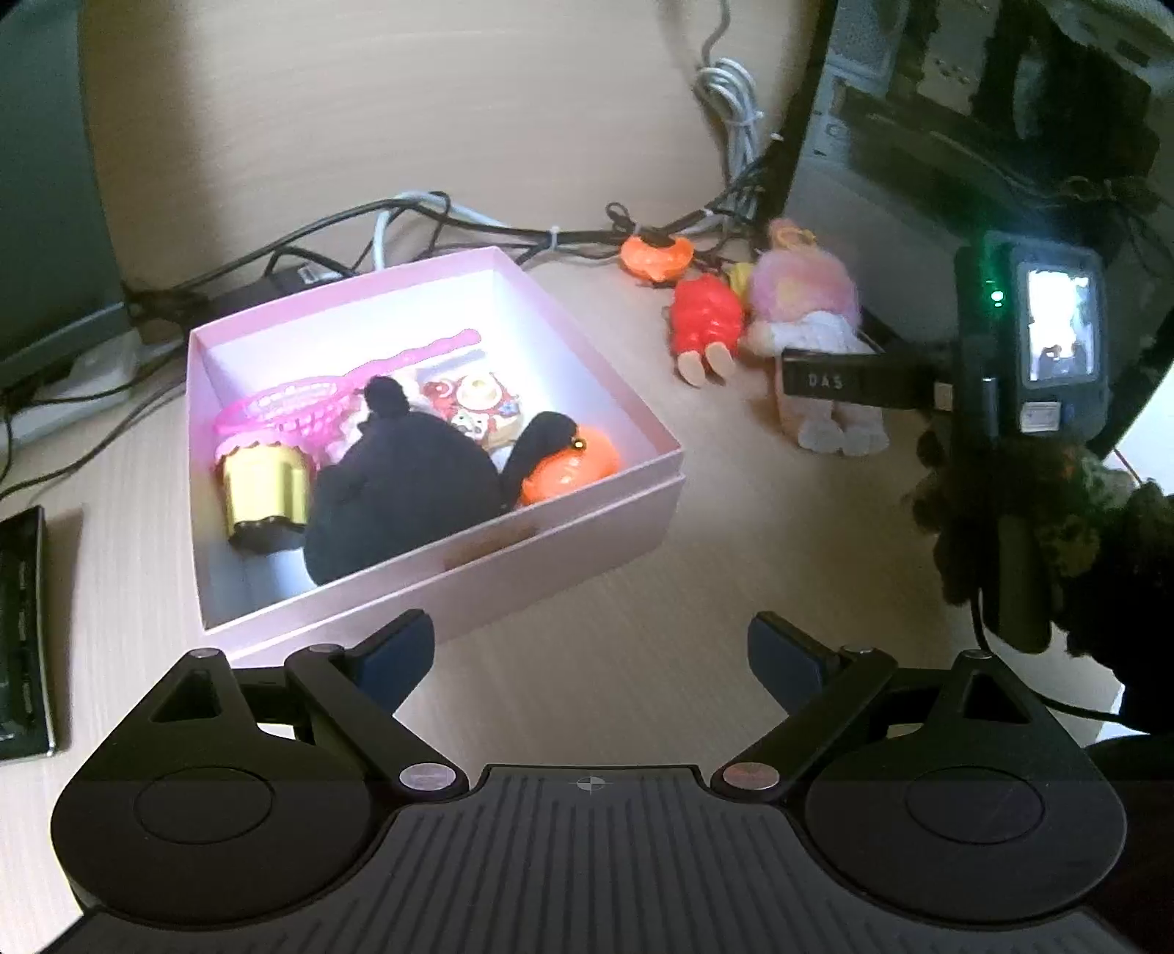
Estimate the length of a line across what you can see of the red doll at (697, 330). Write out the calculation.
Real span ~ 4.6 cm
Opposite edges: (671, 330), (742, 330)
Apparent span = 742 - 671 = 71 px
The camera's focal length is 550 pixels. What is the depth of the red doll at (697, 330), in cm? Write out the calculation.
Depth = focal length * real span / apparent span = 550 * 4.6 / 71 = 35.6 cm
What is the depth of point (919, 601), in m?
0.258
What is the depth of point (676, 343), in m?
0.342
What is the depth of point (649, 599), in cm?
24.5
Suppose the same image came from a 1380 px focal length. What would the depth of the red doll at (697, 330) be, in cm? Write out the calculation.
Depth = focal length * real span / apparent span = 1380 * 4.6 / 71 = 89.4 cm
